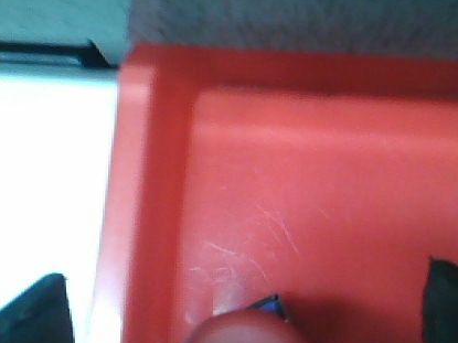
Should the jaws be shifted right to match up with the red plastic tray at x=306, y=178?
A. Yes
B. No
A
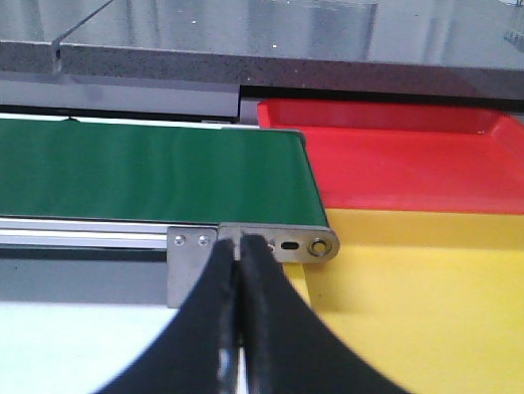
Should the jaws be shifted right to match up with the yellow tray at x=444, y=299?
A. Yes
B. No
A
